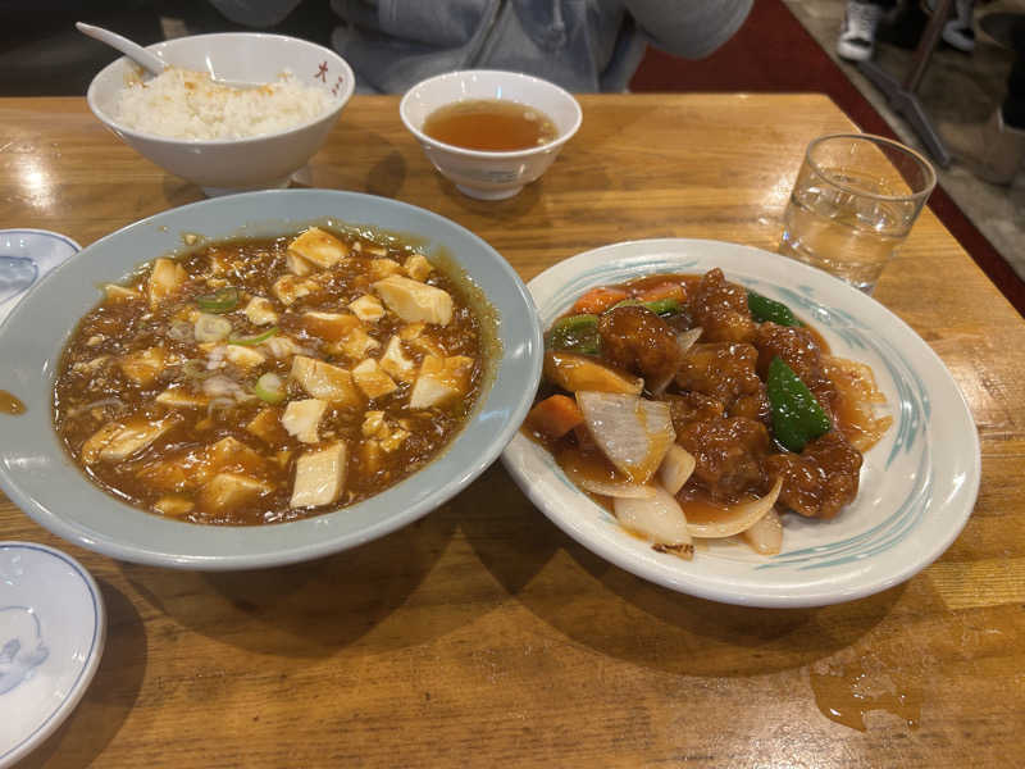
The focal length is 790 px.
Depth reading at the white oval plate at (x=891, y=473) in inches? Leave out the unit.

13.4

From the camera's point of view, is the white rice bowl at (x=204, y=117) or the point at (x=112, y=289) farther away?

white rice bowl at (x=204, y=117)

How far is the bowl of soup at (x=490, y=128) from where the picture was taken in inches? Leave out the unit.

19.6

From where this photo was taken, how far away is the drinking glass at (x=855, y=205) in inches? Leave out the unit.

17.3

Which is closer to the camera if you compare the mapo tofu at (x=269, y=377) and the point at (x=885, y=333)?

mapo tofu at (x=269, y=377)

distance camera the point at (x=481, y=526)
Answer in inches. Leave out the unit.

13.3

How far back from the lens is the point at (x=255, y=204) in inches? Leave out the unit.

15.1

How distant is the white oval plate at (x=891, y=473) from the white rice bowl at (x=204, y=117) in inches? Leave out the unit.

15.9

